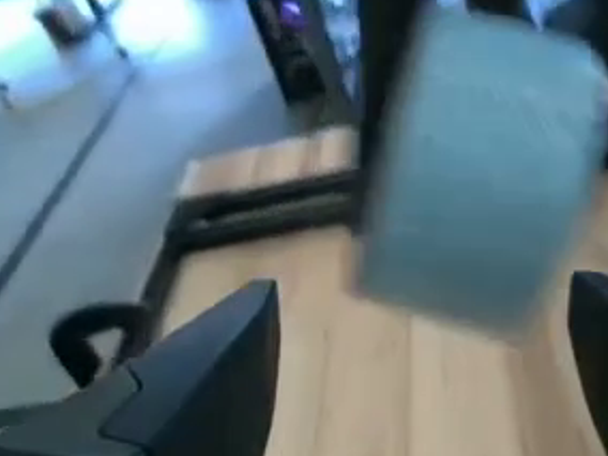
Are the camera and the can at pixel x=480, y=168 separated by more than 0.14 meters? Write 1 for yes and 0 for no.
0

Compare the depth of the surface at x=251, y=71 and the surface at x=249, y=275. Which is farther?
The surface at x=251, y=71 is farther.

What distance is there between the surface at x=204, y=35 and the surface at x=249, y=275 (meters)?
3.33 meters

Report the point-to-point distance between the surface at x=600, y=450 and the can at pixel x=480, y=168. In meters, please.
I get 0.40 meters.

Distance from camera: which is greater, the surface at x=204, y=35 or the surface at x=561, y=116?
The surface at x=204, y=35 is further.

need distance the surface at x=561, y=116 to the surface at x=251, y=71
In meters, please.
Just about 3.19 meters.

